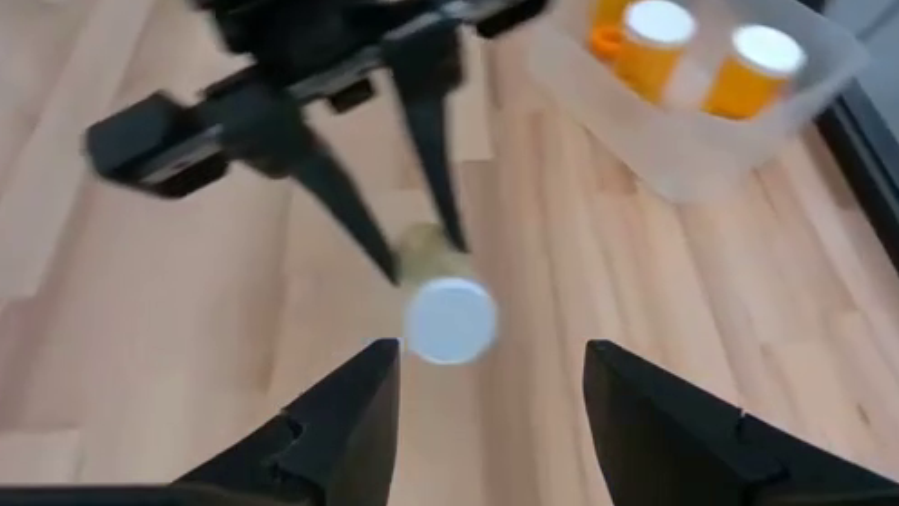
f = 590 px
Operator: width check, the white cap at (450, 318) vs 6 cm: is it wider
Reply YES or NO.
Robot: NO
